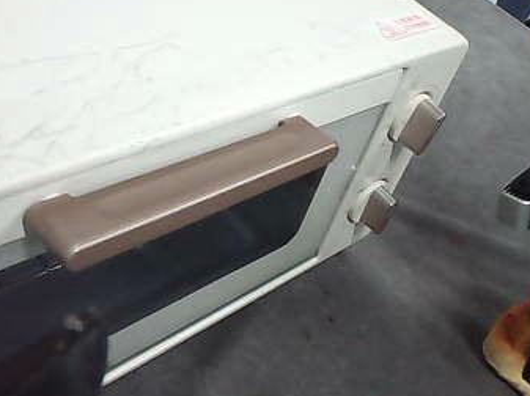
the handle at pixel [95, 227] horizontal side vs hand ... left
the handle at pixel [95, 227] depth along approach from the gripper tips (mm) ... 117
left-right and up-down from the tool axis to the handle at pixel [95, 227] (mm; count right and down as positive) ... (-91, 38)
